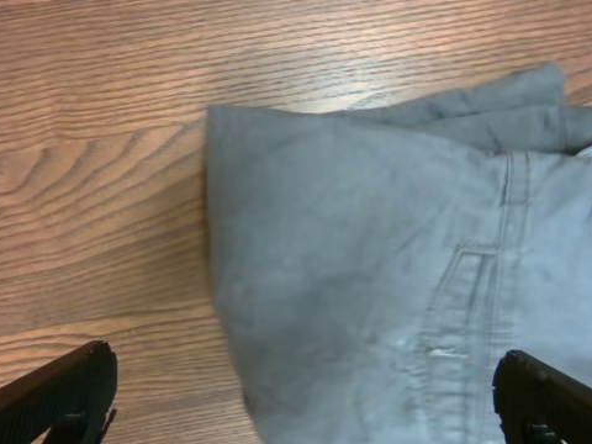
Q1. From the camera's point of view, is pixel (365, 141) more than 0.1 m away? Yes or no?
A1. Yes.

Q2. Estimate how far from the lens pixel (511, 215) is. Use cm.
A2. Looks like 27.9 cm.

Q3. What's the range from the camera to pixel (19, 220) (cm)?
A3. I'd estimate 27.5 cm.

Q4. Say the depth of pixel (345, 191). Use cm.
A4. The camera is 27.1 cm from pixel (345, 191).

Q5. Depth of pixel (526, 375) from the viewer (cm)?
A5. About 8.2 cm from the camera.

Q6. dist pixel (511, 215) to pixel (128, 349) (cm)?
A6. It comes to 28.9 cm.

